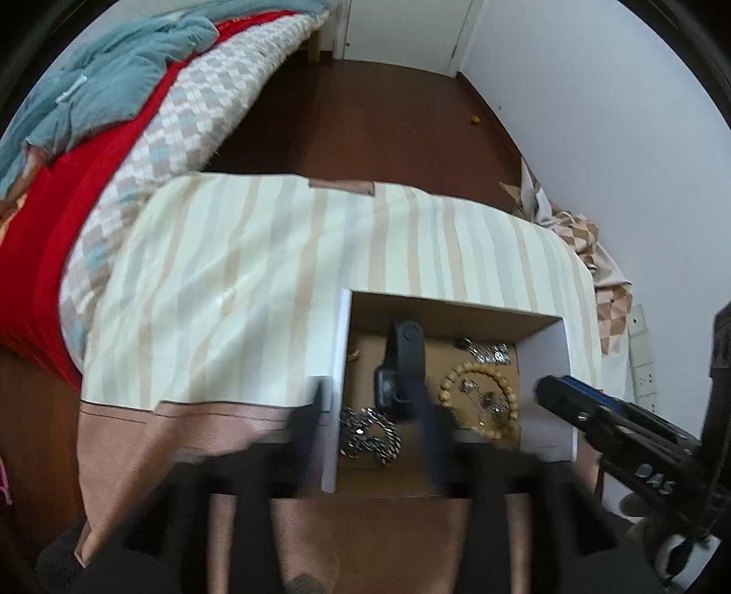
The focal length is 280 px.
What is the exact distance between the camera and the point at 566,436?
0.158 m

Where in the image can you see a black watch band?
(409,352)

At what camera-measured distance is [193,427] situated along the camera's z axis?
0.172 m

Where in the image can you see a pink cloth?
[137,434]

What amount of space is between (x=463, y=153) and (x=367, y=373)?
124.1 centimetres

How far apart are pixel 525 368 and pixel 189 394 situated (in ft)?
0.936

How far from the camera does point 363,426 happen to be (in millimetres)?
202

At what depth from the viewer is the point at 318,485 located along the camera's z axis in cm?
18.2

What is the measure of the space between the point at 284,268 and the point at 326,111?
1.234m

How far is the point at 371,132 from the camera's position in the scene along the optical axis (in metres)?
1.040

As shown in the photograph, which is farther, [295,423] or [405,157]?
[405,157]

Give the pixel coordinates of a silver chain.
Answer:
(370, 432)

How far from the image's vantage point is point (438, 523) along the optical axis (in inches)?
7.04

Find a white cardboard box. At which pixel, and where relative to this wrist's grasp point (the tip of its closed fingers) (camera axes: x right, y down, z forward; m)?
(546, 357), offset (0.153, 0.005, 0.070)

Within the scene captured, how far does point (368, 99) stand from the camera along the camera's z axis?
1170 mm

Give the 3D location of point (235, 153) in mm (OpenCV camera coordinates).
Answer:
(-519, -613, 887)

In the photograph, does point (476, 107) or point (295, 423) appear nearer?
point (295, 423)

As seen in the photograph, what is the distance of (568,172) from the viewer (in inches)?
30.81

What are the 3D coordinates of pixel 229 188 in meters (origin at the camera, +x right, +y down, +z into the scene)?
(-0.158, -0.139, 0.271)

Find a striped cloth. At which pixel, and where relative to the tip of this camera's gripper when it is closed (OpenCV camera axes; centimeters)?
(274, 283), offset (-7.6, -5.6, 8.9)

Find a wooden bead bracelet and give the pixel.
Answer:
[475,389]

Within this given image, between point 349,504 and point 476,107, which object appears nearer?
point 349,504

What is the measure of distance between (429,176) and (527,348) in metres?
0.941
